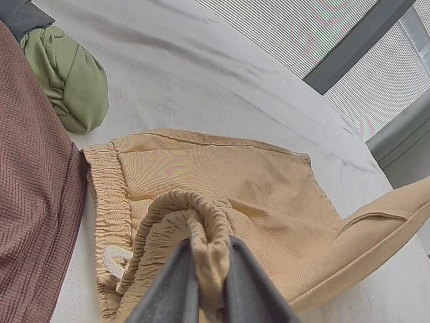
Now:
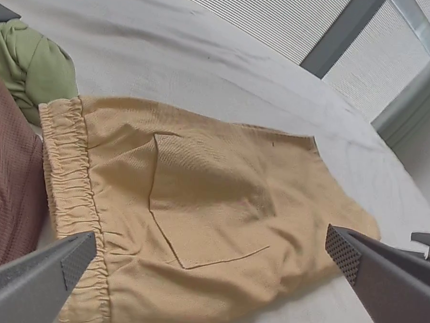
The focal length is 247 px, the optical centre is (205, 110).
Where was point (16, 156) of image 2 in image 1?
[57, 163]
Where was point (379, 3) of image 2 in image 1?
[388, 25]
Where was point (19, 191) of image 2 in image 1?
[59, 195]
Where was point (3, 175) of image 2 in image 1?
[47, 181]
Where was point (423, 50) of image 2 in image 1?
[425, 74]
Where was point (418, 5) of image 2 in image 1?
[426, 30]
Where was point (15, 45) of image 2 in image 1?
[54, 53]
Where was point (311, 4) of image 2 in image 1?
[321, 20]
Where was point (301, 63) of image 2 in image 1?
[305, 77]
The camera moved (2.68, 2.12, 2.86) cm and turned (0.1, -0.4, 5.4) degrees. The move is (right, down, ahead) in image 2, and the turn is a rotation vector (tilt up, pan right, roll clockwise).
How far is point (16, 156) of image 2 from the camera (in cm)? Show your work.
Same point in image 1: (57, 163)
Lens distortion: too large to triangulate
Estimated depth: about 16.9 cm
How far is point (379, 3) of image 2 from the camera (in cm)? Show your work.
Same point in image 1: (388, 25)
Lens distortion: too large to triangulate
Estimated depth: about 110.1 cm
